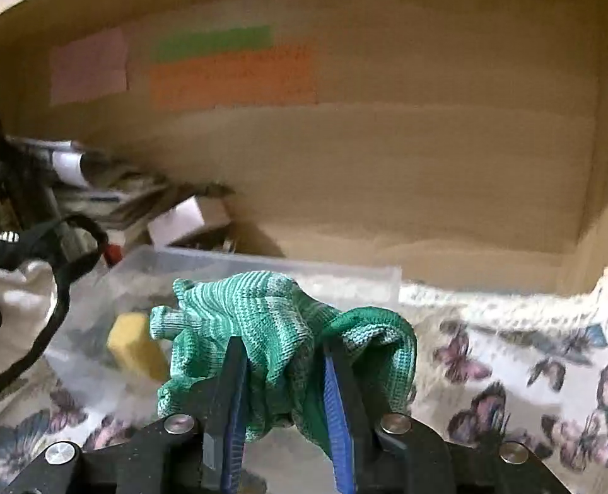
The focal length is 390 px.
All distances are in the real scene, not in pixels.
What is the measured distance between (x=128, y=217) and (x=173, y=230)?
0.054 m

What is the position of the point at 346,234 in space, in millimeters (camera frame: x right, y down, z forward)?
(50, -15, 457)

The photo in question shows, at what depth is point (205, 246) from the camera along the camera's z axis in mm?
439

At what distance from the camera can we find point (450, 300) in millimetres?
373

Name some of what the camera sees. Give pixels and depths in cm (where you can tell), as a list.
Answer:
- clear bin (219, 263)
- green knit cloth (274, 336): 11.4 cm

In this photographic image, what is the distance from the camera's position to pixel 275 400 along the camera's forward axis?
110 millimetres

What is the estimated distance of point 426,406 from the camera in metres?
0.269

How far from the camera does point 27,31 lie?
0.300m

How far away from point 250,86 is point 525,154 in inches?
12.20

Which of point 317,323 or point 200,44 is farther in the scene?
point 200,44

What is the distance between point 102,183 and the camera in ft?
1.331

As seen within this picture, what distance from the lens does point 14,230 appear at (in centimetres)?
32.2

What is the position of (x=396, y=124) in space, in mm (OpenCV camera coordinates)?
(98, -129, 388)

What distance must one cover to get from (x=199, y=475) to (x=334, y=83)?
388 mm

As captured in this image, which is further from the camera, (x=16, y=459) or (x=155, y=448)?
(x=16, y=459)

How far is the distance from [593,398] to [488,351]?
0.347 feet

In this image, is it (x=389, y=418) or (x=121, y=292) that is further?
(x=121, y=292)

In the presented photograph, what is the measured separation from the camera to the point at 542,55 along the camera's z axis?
1.023 ft
